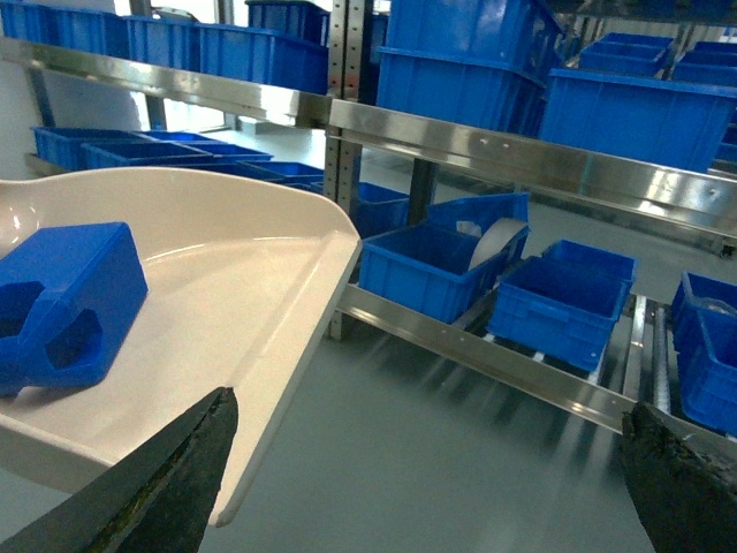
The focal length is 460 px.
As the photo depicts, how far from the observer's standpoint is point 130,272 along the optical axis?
262mm

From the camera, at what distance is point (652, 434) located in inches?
3.36

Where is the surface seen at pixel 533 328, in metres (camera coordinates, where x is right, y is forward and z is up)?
(0.449, 1.318, -0.122)

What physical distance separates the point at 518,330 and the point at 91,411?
1.264m

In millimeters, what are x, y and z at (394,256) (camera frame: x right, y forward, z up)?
(52, 1393, 91)

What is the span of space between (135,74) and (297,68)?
734 millimetres

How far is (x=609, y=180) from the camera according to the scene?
97.5cm

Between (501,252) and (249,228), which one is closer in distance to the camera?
(249,228)

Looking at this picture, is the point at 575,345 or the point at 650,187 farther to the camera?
the point at 575,345

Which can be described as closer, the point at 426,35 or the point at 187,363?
the point at 187,363

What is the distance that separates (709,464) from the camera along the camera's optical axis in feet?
0.247

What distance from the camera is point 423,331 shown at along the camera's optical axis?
4.582ft

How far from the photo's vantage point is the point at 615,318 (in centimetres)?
122.1

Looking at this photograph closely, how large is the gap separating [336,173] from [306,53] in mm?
383

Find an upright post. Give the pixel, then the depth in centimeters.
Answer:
[342, 68], 139.2 centimeters

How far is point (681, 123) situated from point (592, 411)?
27.54 inches

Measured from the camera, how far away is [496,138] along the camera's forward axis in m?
1.074

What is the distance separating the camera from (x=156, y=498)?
0.070 m
